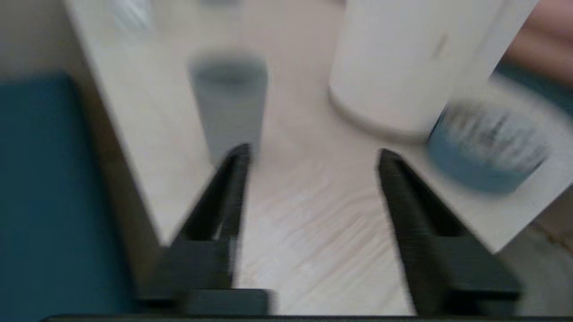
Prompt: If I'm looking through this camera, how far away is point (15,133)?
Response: 720mm

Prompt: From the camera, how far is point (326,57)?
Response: 535mm

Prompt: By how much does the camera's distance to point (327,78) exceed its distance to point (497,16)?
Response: 181mm

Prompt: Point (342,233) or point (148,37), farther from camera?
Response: Point (148,37)

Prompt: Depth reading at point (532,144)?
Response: 331mm

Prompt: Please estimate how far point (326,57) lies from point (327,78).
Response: 75mm

